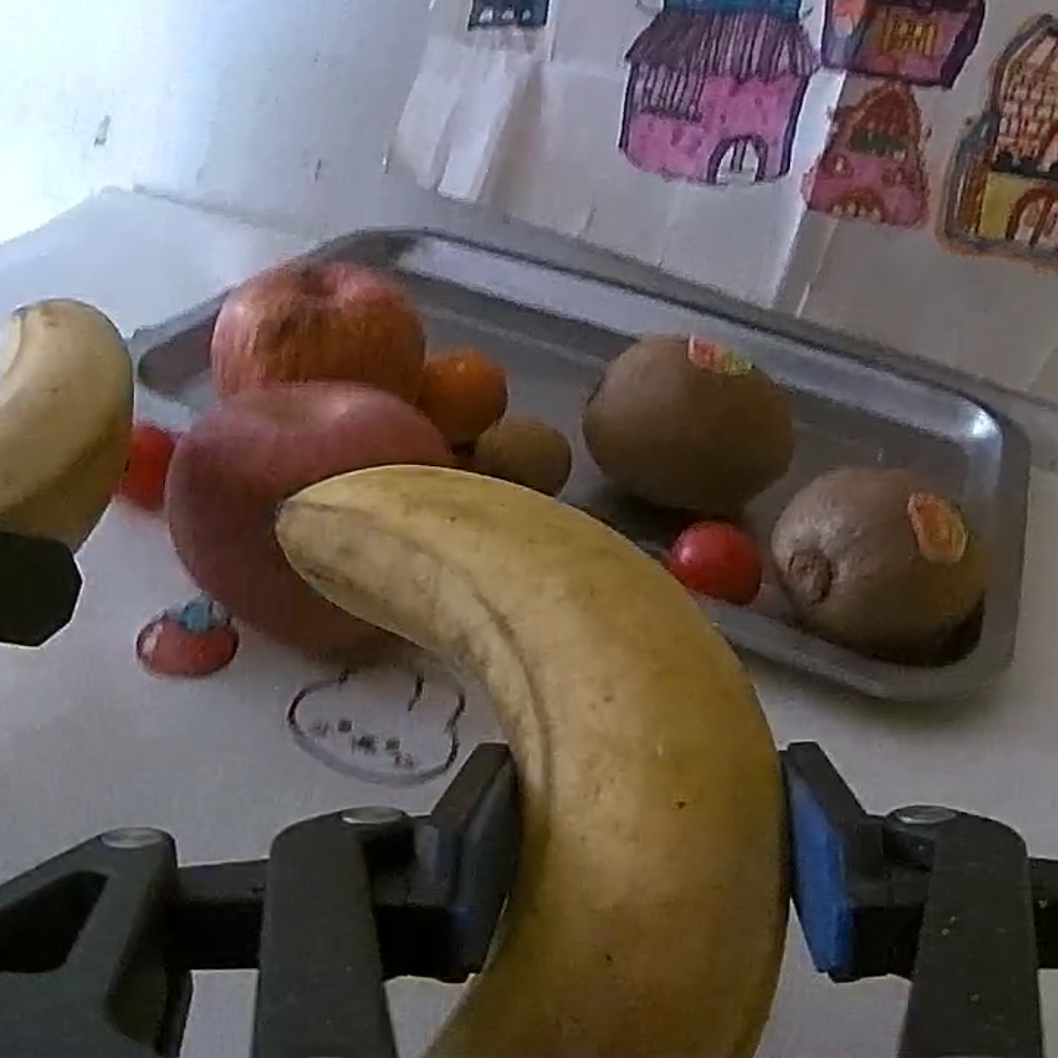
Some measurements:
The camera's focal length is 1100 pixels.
Operator: Relative to the red apple at 306,317, how far left/right, up/down and forward/back is the kiwi at 682,424, using the camera's directions? In meters, please.
Robot: Right: 0.111 m / down: 0.031 m / forward: 0.024 m
Operator: Down or up in the picture: which way must the cherry tomato at 714,556 go to end up at the red apple?
Robot: Up
Operator: Picture the camera frozen in place: which way must the cherry tomato at 714,556 move to reach the horizontal centre of the image?
Robot: Left
Operator: Is the kiwi less broad than 0.032 m? (yes/no)
Robot: No
